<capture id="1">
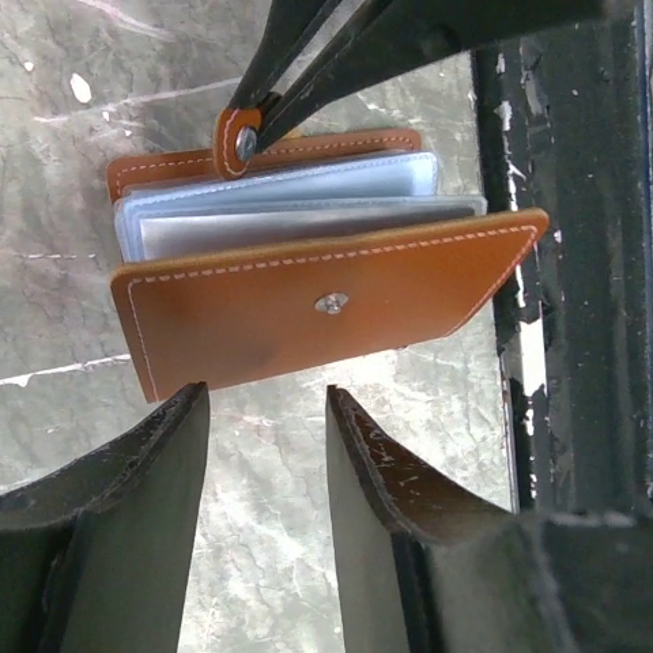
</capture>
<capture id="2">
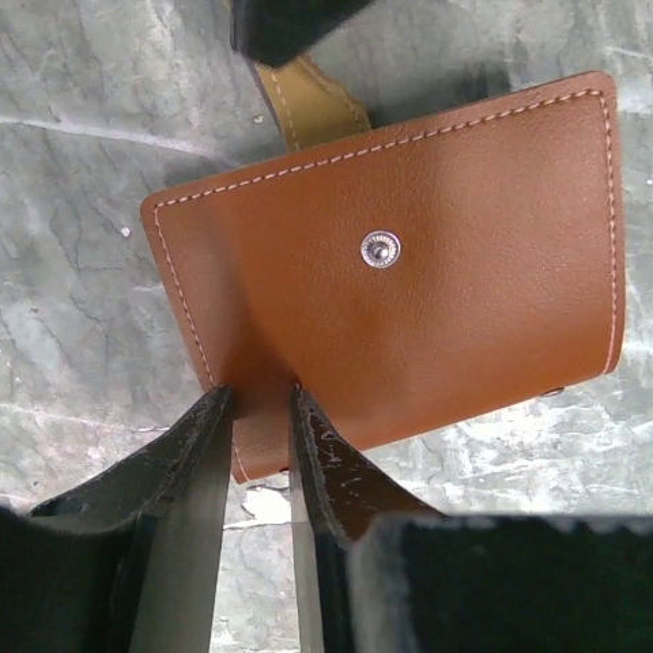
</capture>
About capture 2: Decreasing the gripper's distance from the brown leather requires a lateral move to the right.
